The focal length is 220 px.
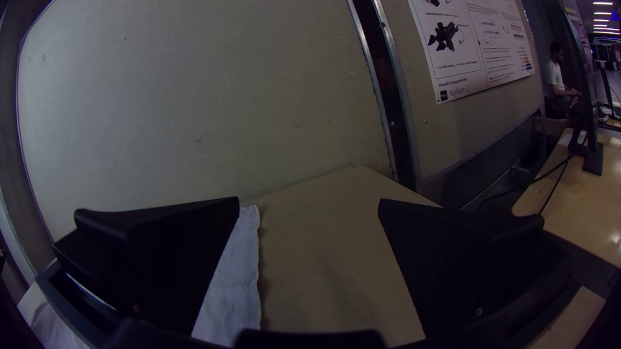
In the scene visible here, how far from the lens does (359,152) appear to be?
0.610 meters

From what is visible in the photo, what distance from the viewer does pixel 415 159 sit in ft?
2.092

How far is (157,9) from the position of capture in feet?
1.412

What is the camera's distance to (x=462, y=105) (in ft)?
2.173

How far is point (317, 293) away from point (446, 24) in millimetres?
867

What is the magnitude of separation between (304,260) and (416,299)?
9.28 inches

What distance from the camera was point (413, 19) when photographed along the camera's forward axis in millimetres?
571

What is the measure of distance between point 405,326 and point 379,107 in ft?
1.807

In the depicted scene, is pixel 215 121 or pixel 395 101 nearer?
pixel 215 121

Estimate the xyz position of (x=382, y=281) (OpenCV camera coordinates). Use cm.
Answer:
(8.0, 14.7, 20.2)

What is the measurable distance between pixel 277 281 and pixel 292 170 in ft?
1.147

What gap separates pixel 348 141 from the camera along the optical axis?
1.966 ft

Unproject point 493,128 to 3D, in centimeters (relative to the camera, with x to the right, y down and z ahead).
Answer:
(82.2, -8.3, 73.6)

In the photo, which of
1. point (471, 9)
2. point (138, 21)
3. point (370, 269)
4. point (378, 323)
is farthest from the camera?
point (471, 9)

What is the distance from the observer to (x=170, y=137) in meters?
0.498

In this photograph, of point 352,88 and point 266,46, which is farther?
point 352,88

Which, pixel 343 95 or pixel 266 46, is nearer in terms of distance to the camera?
pixel 266 46

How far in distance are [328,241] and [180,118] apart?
1.505 feet

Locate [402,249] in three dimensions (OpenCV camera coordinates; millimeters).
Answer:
(40, 44, 82)

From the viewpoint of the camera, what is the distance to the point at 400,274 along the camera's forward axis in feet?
0.663

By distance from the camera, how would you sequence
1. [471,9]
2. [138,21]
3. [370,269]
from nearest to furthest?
[370,269]
[138,21]
[471,9]

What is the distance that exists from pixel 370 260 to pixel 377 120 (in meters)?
0.443

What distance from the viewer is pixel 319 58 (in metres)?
0.551
